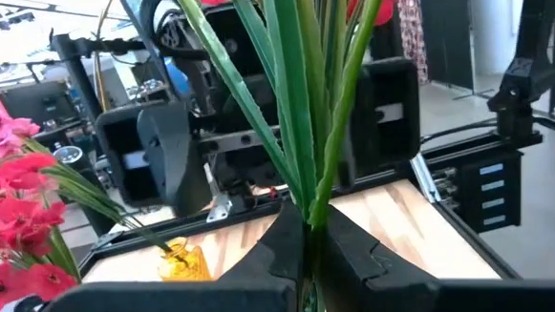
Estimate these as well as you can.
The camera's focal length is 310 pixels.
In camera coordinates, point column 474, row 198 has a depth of 64.9 cm.
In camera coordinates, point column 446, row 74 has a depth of 386.1 cm.
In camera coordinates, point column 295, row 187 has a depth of 9.7 cm.
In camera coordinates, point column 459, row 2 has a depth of 339.3 cm.
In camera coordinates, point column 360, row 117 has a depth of 16.6 cm.
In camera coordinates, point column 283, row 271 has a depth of 6.1 cm.
